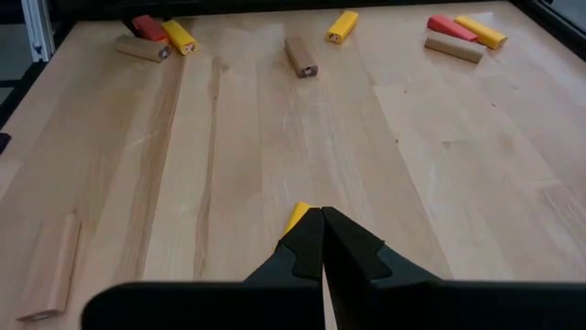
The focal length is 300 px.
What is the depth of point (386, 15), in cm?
46.9
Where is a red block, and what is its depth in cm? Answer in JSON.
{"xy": [440, 23], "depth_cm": 42.7}
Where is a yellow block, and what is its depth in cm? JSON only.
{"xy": [491, 38], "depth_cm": 40.4}
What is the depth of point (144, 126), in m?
0.316
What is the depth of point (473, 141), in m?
0.304
